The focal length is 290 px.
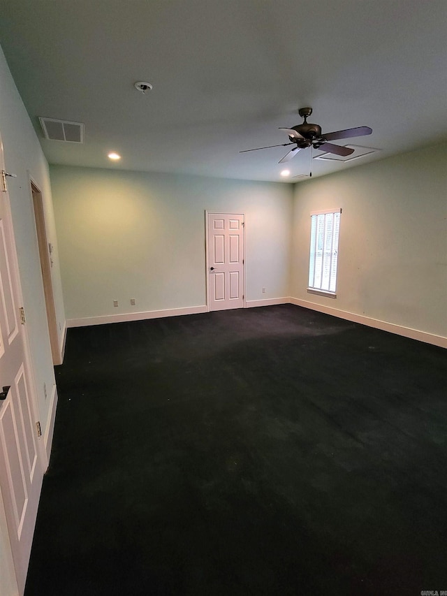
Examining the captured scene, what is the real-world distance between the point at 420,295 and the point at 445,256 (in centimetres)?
65

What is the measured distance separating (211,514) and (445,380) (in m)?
3.00

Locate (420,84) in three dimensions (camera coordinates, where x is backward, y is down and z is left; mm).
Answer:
(-2473, -1788, -1656)

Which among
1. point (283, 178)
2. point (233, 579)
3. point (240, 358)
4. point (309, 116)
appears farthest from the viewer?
point (283, 178)

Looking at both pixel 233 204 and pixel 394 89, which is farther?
pixel 233 204

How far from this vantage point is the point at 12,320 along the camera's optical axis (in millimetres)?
1574

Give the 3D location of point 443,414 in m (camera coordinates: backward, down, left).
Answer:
(-2.63, 1.04, -1.97)

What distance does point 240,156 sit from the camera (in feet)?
14.7

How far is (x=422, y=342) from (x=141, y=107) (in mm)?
4779

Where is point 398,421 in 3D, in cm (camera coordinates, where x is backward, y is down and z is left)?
(-253, 106, -150)

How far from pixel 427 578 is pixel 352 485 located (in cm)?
55

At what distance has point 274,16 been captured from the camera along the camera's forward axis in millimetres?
1707

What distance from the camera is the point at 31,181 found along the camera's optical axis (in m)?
2.83

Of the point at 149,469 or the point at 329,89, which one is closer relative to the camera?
the point at 149,469

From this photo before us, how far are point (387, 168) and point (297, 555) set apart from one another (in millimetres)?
5207

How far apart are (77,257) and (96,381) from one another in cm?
275

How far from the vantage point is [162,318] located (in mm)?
5840

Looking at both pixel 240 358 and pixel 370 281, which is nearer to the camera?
pixel 240 358

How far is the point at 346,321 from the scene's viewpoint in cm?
559

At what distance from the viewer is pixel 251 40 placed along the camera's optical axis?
1.90m

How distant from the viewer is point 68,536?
1538mm

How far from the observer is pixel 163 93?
2.54 metres

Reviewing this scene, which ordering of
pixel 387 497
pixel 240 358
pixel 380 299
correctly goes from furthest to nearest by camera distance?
pixel 380 299
pixel 240 358
pixel 387 497
